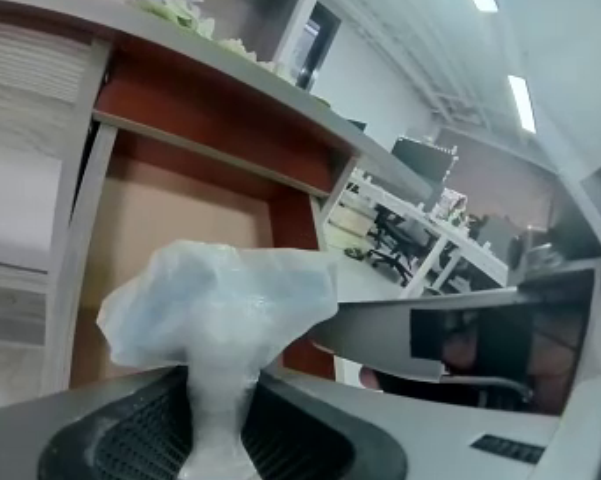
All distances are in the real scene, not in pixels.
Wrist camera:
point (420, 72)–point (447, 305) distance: 483.0 cm.
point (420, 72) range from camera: 373.9 cm.
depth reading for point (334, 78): 338.4 cm.
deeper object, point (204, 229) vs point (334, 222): Point (334, 222).
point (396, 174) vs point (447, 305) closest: Point (447, 305).
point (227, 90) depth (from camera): 15.4 cm.
